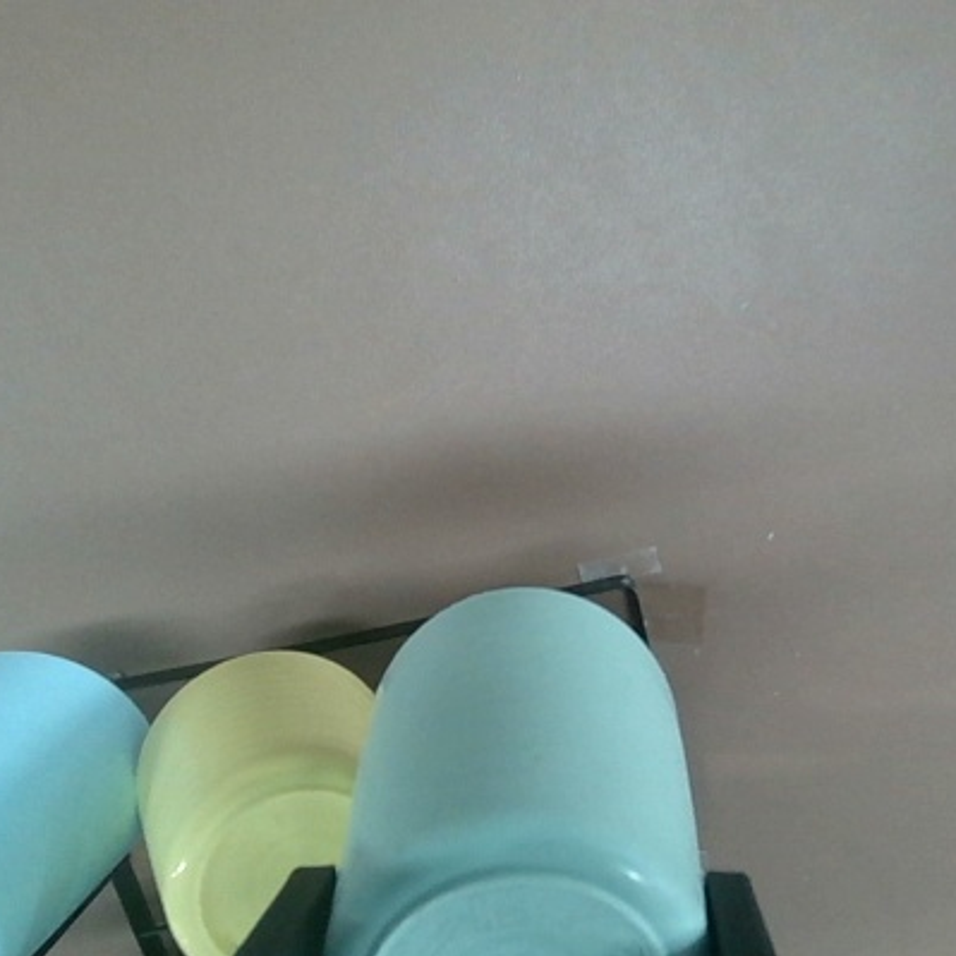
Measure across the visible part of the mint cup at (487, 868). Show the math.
True span ~ 5.4 cm
Edges: (341, 868), (700, 868)
Apparent span = 700 - 341 = 359 px
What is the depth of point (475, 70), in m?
0.31
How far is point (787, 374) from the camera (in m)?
0.33
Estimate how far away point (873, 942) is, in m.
0.40
